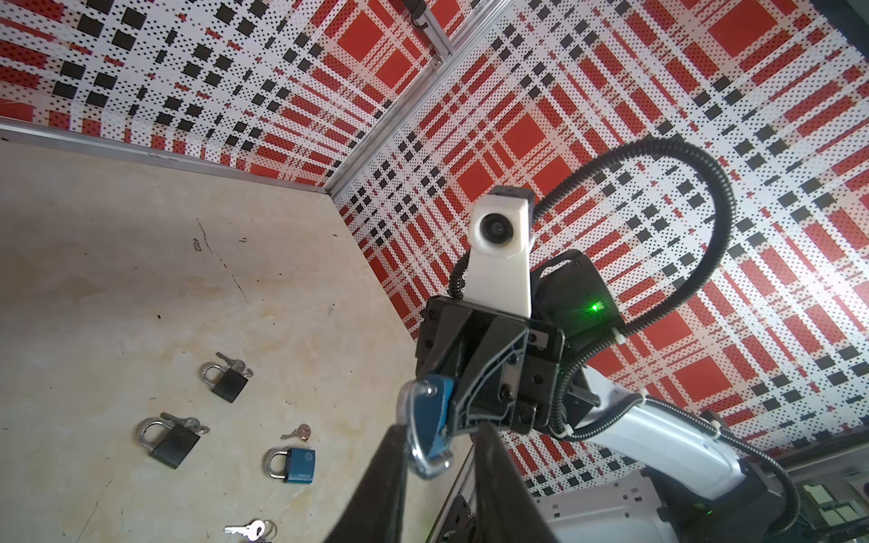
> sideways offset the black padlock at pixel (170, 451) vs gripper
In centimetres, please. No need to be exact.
Left: 28 cm
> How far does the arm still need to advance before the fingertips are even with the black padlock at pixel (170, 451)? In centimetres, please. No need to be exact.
Approx. 14 cm
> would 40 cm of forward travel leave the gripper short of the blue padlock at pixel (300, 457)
No
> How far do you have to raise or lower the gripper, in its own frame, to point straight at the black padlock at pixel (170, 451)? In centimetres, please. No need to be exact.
Down: 21 cm
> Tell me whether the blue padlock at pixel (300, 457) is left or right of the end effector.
Left
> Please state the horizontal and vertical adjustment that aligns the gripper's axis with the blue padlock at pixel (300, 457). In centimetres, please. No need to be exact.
Left: 18 cm, down: 30 cm
